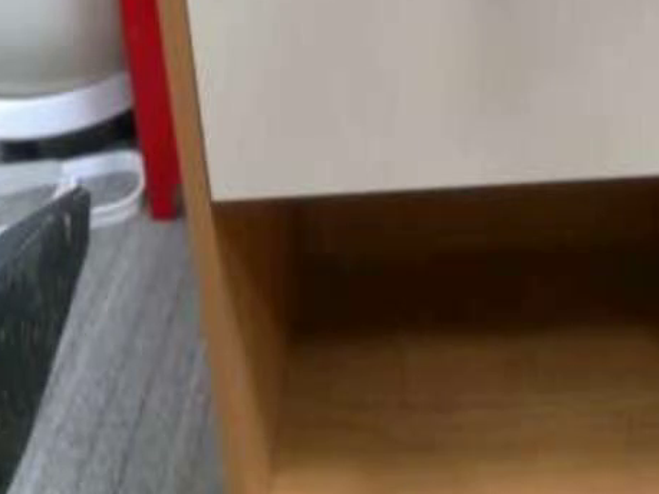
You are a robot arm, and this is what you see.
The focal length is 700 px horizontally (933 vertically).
Find the distance between the spot at 394,75 and the camera. I need it in cm. No need to be exact. Don't use digits. Thirty-one centimetres
Straight-line distance, the spot at 454,214 to the spot at 374,158 (cm)? No need to be exact. Don't use digits. Thirty-six centimetres
Distance from camera: which is greater, the spot at 117,310 or the spot at 218,490? The spot at 117,310
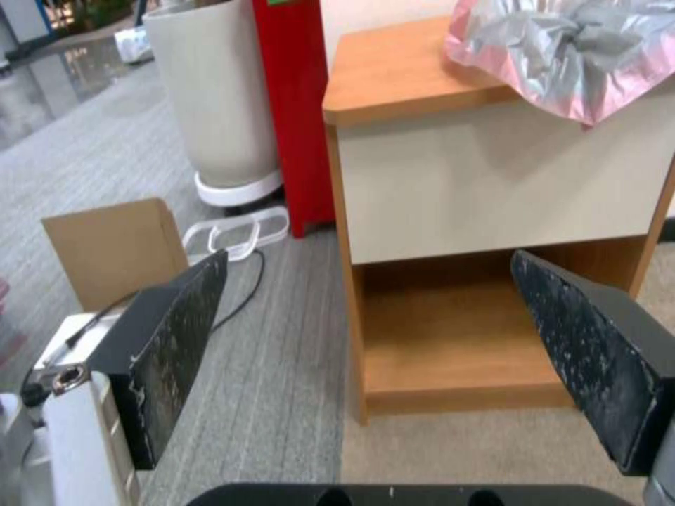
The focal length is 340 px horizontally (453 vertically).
Find the distance between the garbage bag seen at 562,49 and the camera. I need it in cm. No need to be exact. Don't use digits. Thirty-two centimetres
Straight-line distance, the garbage bag seen at 562,49 to the spot at 590,336 (cm)? No need to be exact. Don't use digits. Thirty-two centimetres
Distance from camera: which is greater, the spot at 238,166 or the spot at 133,221? The spot at 238,166
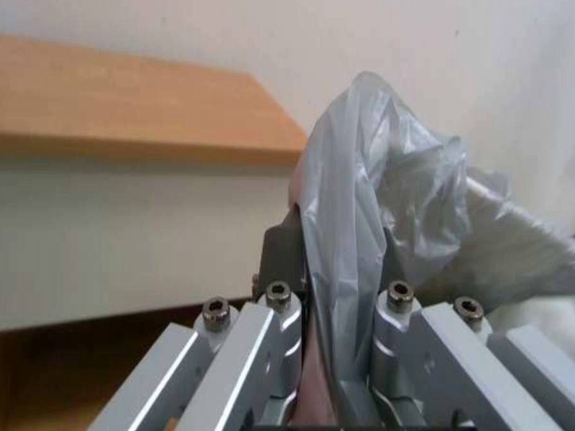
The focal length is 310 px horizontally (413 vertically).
Find the distance between the spot at 423,43 and the camera. I need it in cm. No need to be exact. Don't use digits. Seventy-nine centimetres
Straight-line distance, the spot at 2,67 to the spot at 4,259 (cm)? No need to be exact. Don't use digits. Nineteen centimetres
Distance from camera: which is greater, the spot at 4,259 or the spot at 2,67? The spot at 2,67
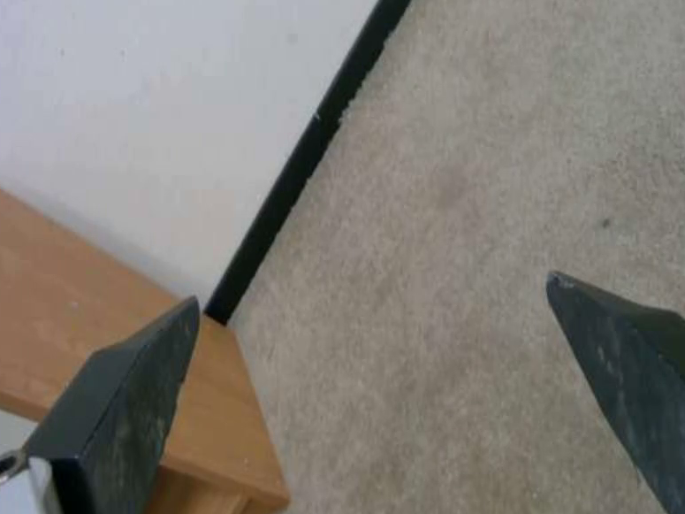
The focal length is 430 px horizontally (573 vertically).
Find the distance between the baseboard seen at 314,137 and the camera. I need it in cm. No need to be exact. Don't use digits. Eighty-five centimetres
Straight-line distance, the table seen at 23,289 to the baseboard seen at 314,137 (cm)? No need to be exact. Don't use digits. Fifty-two centimetres
Distance from camera: which is greater, the spot at 647,65 or the spot at 276,295? The spot at 276,295
